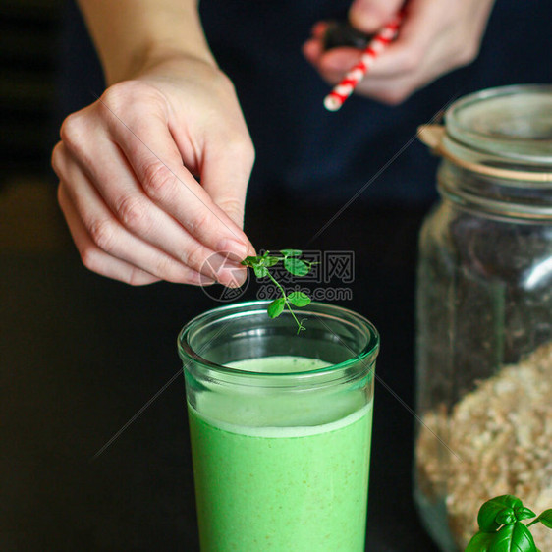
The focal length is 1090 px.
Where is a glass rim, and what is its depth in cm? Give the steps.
Position in the image: (261, 307)
Endpoints: (177, 339), (379, 339)
Apparent size = 379 - 177 = 202 px
Real size ≈ 7.7 cm
Depth = focal length * real size / apparent size = 1090 * 7.7 / 202 = 41.5 cm
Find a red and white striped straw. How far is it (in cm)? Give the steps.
Position in the image: (362, 65)
Endpoints: (327, 109), (402, 14)
Apparent size = sqrt((402 - 327)^2 + (109 - 14)^2) = 121 px
Real size ≈ 6.0 cm
Depth = focal length * real size / apparent size = 1090 * 6.0 / 121 = 54.0 cm
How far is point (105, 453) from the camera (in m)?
0.546
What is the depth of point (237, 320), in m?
0.437
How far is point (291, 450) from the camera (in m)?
0.397
